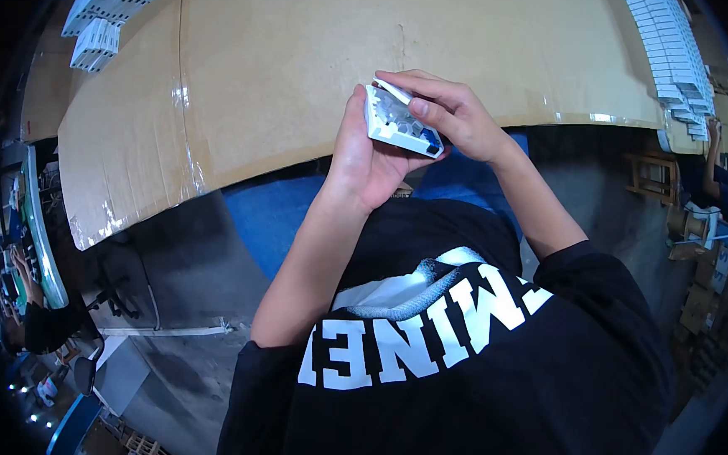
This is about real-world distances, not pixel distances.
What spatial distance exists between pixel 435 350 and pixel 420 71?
1.035ft

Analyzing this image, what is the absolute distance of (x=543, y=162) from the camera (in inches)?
43.62

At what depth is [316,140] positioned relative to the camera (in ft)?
1.117

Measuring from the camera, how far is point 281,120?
0.328 meters

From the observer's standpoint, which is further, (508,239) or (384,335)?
(508,239)

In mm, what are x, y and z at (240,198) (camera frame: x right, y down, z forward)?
(-217, -51, 415)

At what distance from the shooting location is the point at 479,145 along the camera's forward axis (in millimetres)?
237

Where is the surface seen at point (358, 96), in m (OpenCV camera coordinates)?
(-0.007, -0.146, 0.260)

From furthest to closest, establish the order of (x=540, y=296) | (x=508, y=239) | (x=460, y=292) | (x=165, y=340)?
(x=165, y=340) > (x=508, y=239) > (x=460, y=292) > (x=540, y=296)

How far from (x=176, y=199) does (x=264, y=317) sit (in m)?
0.263

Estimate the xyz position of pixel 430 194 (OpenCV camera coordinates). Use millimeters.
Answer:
(114, -57, 428)

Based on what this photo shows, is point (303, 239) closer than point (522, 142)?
Yes

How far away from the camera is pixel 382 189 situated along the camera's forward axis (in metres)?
0.269

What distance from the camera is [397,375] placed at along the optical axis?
233 mm

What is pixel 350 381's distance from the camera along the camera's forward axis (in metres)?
0.229

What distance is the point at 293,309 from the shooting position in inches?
11.42

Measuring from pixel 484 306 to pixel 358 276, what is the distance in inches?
7.01

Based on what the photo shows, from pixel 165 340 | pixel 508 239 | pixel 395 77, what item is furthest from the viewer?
pixel 165 340

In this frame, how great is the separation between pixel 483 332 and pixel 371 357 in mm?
123

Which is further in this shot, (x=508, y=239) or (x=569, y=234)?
(x=508, y=239)

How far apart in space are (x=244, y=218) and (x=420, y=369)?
1.191 ft

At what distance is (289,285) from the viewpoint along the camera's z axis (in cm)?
28.5

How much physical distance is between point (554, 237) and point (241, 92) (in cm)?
49.0
